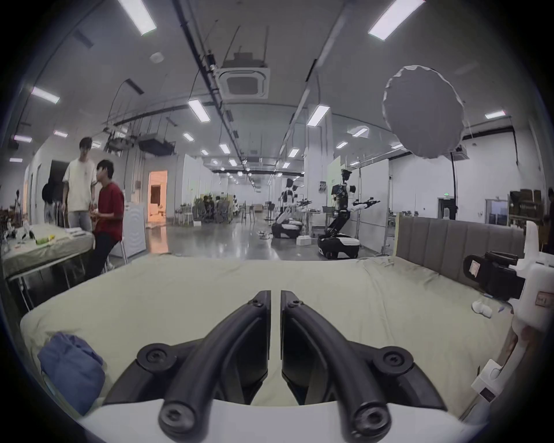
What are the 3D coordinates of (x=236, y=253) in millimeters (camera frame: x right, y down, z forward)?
(-717, 560, 2812)

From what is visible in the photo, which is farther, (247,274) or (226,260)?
(226,260)

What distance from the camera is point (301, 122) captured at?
235.91 inches

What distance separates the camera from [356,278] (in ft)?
2.613

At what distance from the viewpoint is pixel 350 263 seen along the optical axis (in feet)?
3.461

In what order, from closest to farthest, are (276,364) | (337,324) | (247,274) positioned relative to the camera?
1. (276,364)
2. (337,324)
3. (247,274)

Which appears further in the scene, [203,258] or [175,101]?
[175,101]

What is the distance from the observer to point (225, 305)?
52.1 centimetres

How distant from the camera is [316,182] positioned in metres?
6.014

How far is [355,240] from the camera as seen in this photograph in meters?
2.603

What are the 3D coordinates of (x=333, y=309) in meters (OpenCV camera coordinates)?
(0.203, 0.316, 0.523)

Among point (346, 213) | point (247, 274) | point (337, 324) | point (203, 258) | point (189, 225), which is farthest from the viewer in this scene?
point (189, 225)

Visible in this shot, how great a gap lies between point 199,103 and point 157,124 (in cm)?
349.4

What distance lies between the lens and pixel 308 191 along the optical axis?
19.976 ft

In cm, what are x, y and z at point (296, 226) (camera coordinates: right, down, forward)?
(51.1, 11.8, 427.7)

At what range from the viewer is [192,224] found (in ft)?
18.765

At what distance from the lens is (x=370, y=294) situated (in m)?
0.601

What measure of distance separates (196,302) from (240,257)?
7.113 feet

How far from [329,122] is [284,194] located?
4.182 m

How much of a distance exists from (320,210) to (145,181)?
715.3 centimetres

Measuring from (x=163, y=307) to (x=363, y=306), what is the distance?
731 mm

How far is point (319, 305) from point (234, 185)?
7.221 m

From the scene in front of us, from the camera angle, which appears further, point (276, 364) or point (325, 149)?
point (325, 149)
